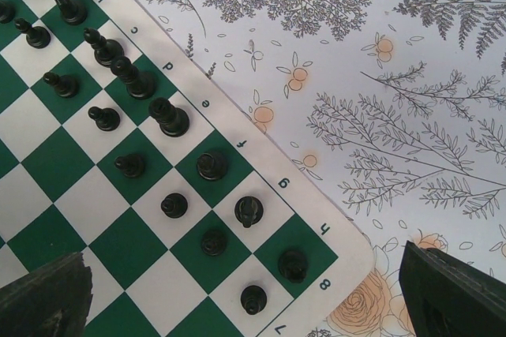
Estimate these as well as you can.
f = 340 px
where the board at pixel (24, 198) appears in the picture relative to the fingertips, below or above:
above
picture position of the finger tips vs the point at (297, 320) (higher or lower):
higher
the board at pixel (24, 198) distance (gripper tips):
19.4 centimeters
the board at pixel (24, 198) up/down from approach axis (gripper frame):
5.2 centimeters down
